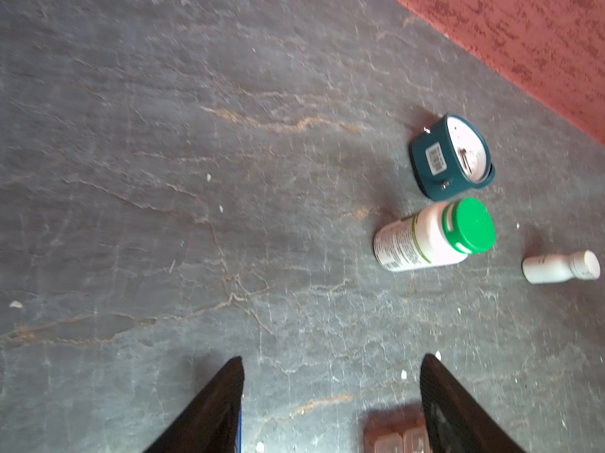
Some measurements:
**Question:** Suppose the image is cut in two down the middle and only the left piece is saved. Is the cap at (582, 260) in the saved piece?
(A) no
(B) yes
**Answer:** (A) no

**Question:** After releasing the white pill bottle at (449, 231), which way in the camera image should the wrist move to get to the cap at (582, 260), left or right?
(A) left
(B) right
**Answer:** (B) right

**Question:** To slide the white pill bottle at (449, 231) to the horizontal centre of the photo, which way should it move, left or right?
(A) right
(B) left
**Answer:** (B) left

